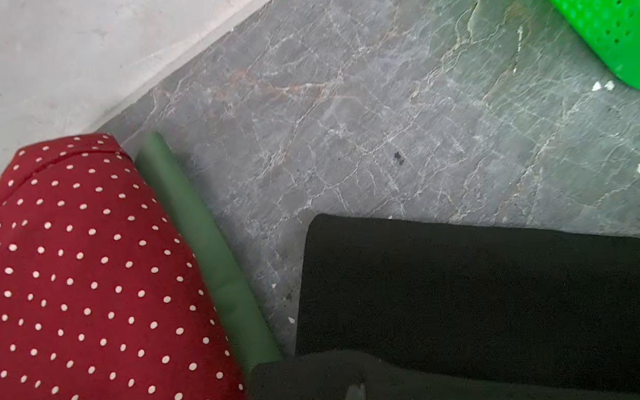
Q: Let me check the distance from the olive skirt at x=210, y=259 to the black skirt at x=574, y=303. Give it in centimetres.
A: My estimate is 20.7 cm.
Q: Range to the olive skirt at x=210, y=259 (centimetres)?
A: Its depth is about 22.6 cm.
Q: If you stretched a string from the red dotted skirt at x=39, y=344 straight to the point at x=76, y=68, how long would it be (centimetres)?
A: Close to 20.4 cm.
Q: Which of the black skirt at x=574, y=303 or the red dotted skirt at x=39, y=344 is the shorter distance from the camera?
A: The black skirt is closer to the camera.
